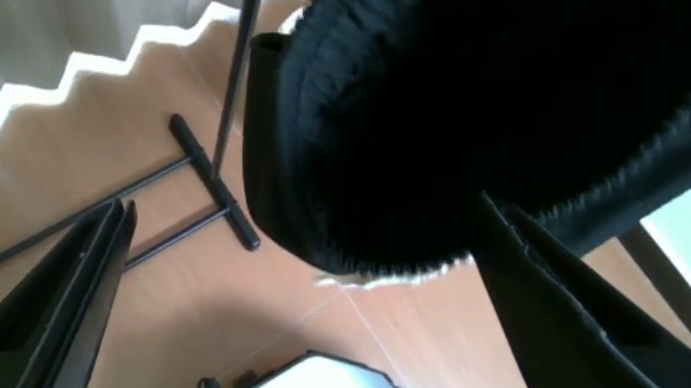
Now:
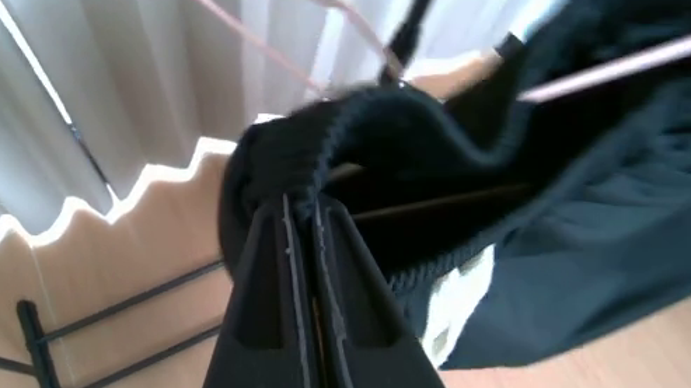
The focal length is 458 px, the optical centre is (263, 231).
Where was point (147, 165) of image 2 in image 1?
[6, 86]
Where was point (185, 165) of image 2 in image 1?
[55, 86]
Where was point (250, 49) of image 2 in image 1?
out of view
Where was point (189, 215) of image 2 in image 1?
[67, 143]
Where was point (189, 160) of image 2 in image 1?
[59, 80]
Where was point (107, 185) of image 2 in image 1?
out of view
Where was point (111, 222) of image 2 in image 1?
out of view
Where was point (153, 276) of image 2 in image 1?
[31, 220]
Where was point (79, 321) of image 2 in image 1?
out of view
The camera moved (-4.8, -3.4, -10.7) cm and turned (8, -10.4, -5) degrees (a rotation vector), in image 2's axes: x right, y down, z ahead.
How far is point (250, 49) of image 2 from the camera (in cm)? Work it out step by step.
Same point in image 1: out of view, so can't triangulate
Depth ≈ 104.1 cm
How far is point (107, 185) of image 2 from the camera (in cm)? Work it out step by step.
Same point in image 1: out of view, so can't triangulate
Depth ≈ 125.8 cm
